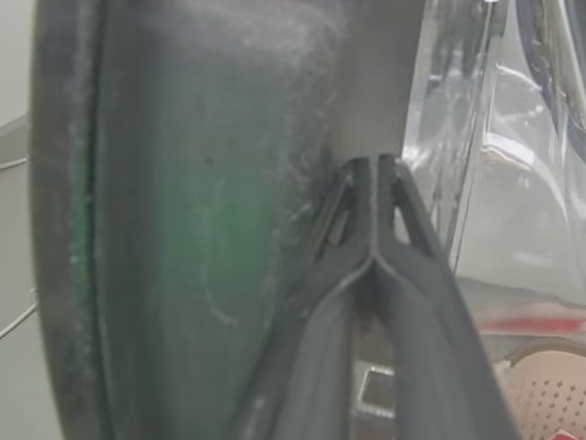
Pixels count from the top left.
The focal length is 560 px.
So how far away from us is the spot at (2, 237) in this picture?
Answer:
952 millimetres, roughly.
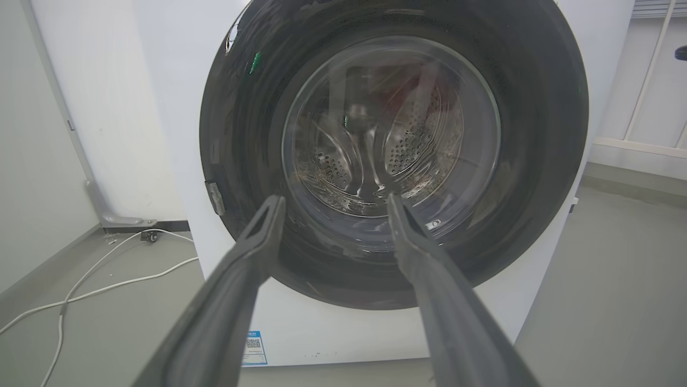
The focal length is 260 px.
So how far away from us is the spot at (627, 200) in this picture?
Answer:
1185 millimetres, roughly.
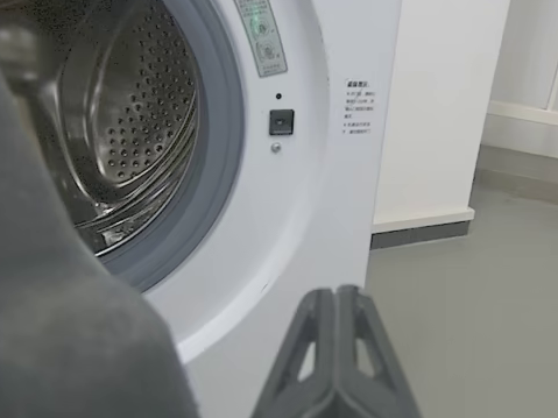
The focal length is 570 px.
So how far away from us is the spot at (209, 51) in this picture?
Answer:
462 millimetres, roughly.
